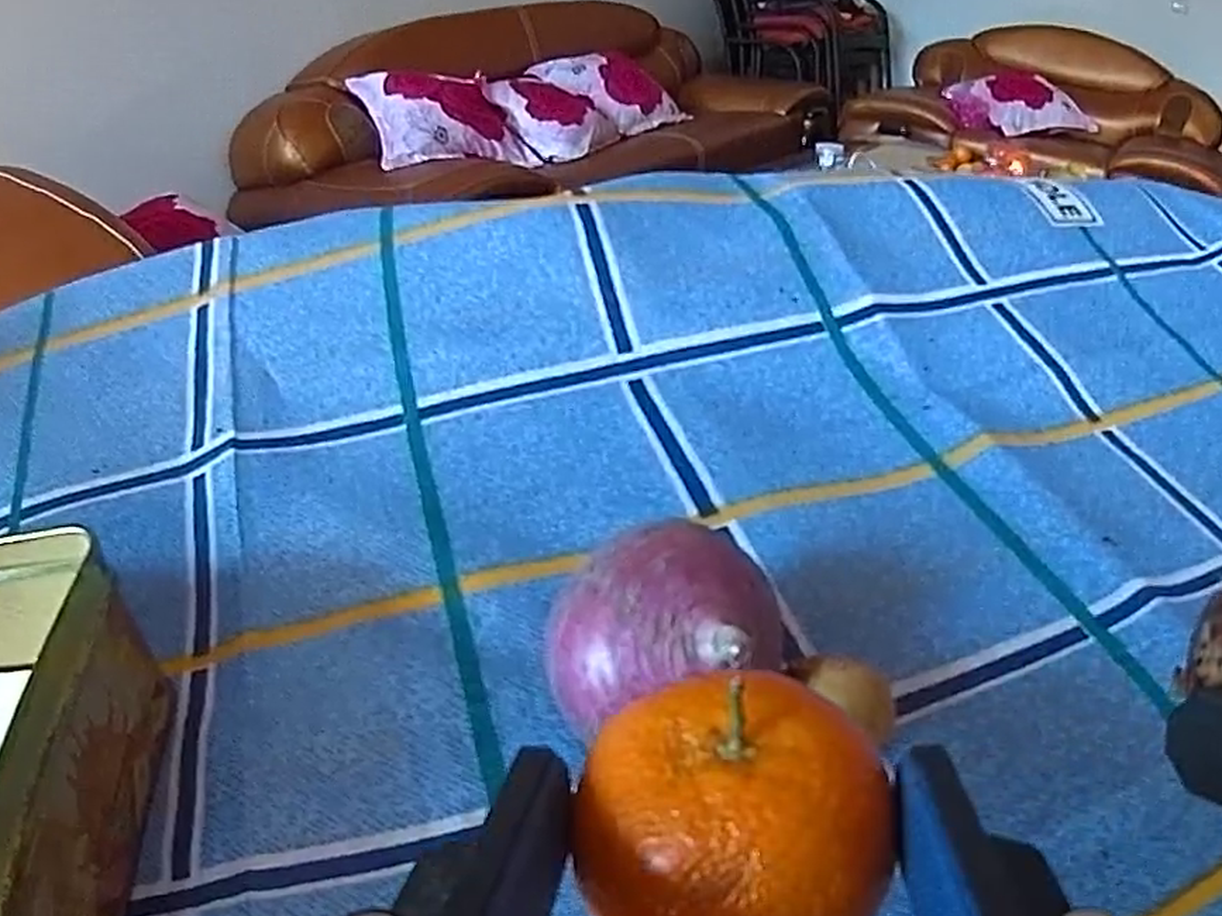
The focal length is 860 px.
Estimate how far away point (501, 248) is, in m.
0.297
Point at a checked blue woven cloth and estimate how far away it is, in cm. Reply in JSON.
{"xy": [992, 436], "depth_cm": 27.7}
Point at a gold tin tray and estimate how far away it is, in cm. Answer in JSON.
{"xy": [37, 913], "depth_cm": 10.9}
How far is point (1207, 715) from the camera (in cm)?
11.8
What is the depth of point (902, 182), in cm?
36.1
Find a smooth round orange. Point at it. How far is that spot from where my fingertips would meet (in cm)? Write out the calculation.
Where the fingertips would meet: pixel (727, 775), depth ≈ 13.1 cm
Smooth round orange: pixel (735, 811), depth ≈ 10.2 cm
Ahead = object depth - fingertip depth = 10.2 - 13.1 = -2.9 cm
Right of the fingertips ≈ 0.1 cm
Down from the fingertips ≈ -0.3 cm
Straight-line distance = sqrt(ahead^2 + right^2 + down^2) = sqrt((-2.9)^2 + 0.1^2 + (-0.3)^2) = 2.9 cm
